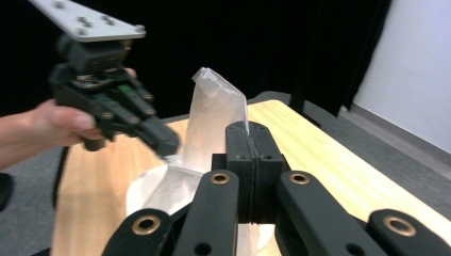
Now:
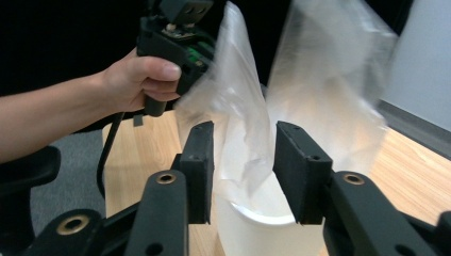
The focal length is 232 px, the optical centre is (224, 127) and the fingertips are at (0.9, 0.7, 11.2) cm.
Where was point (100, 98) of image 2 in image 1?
[32, 137]
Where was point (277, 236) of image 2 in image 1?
out of view
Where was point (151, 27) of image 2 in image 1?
[62, 78]
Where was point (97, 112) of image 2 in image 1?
[35, 147]
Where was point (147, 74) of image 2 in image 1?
[60, 124]
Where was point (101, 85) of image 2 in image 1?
[30, 126]
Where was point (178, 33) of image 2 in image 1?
[91, 82]
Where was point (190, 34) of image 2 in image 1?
[108, 80]
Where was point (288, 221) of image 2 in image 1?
out of view
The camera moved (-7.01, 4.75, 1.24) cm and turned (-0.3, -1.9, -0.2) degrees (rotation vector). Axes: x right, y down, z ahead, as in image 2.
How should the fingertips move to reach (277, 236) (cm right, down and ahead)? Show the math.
Match in image 1: out of view, so can't triangulate
Depth ≈ 16.9 cm
Right of the camera = (x - centre x) · depth / focal length = (277 - 224) · 16.9 / 232 = 3.9 cm
Down from the camera = (y - centre y) · depth / focal length = (236 - 127) · 16.9 / 232 = 7.9 cm
Offset = (right, down, depth) - fingertips = (3.9, 7.9, 16.9) - (0.9, 0.7, 11.2) = (3.0, 7.2, 5.7) cm
If I closed now, would that point be between the fingertips? no
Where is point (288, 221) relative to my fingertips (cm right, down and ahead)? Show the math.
Match in image 1: out of view, so can't triangulate
Depth ≈ 16.1 cm
Right of the camera = (x - centre x) · depth / focal length = (288 - 224) · 16.1 / 232 = 4.4 cm
Down from the camera = (y - centre y) · depth / focal length = (221 - 127) · 16.1 / 232 = 6.5 cm
Offset = (right, down, depth) - fingertips = (4.4, 6.5, 16.1) - (0.9, 0.7, 11.2) = (3.5, 5.8, 4.9) cm
If I closed now, would that point be between the fingertips? no
